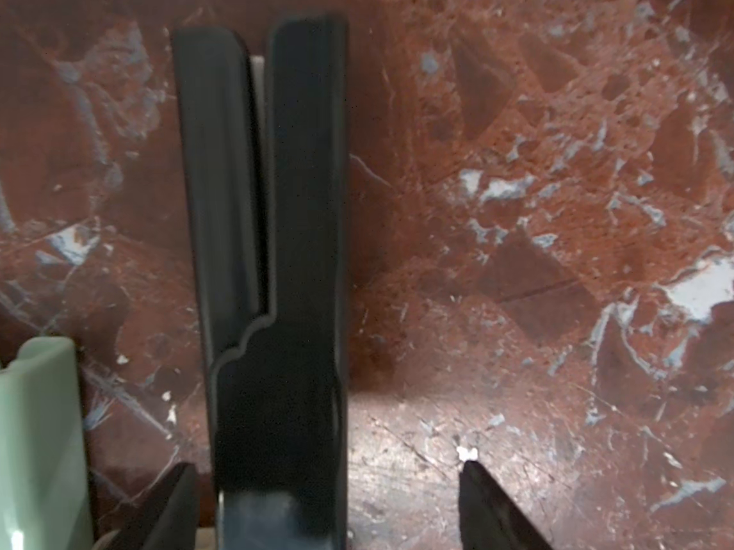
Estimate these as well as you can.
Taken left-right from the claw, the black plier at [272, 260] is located 11mm left.
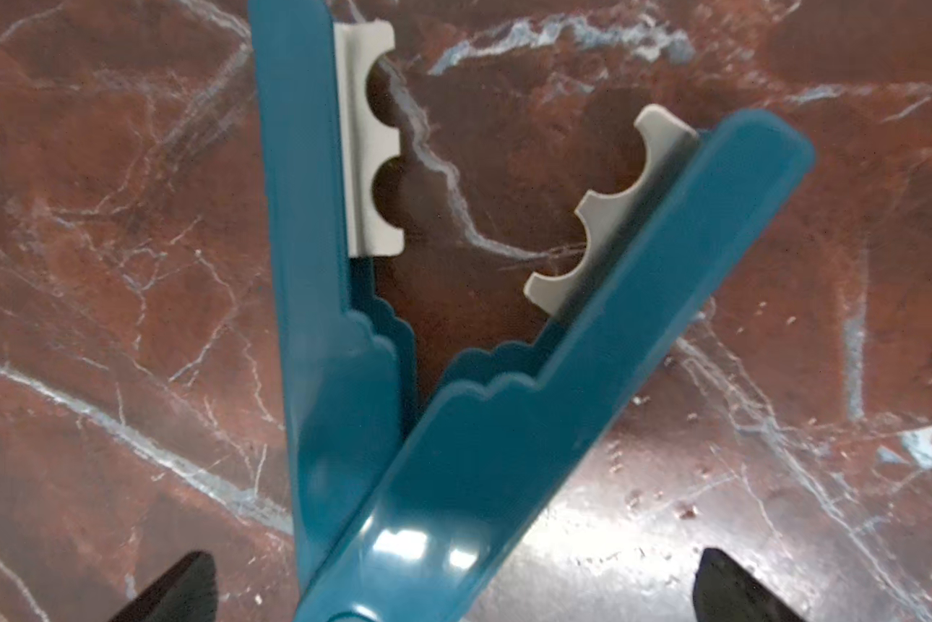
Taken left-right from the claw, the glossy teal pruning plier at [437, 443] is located 3mm left.
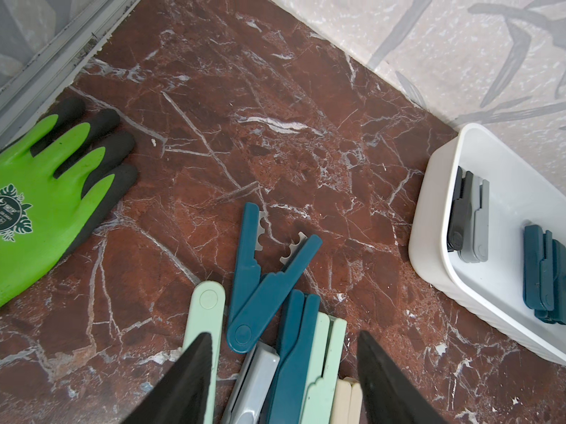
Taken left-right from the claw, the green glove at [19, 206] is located 221mm left.
